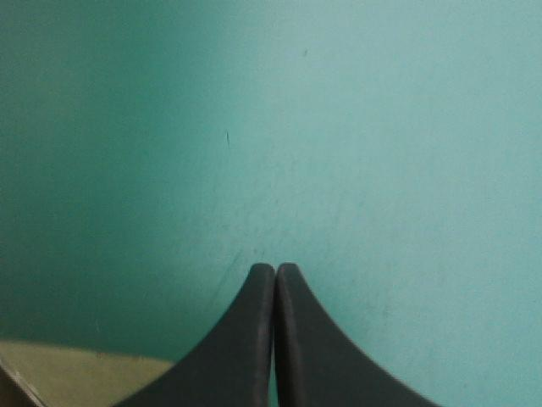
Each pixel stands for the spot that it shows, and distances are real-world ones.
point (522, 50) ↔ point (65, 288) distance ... 35.8 cm
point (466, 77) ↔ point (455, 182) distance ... 7.9 cm
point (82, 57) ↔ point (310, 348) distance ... 31.6 cm
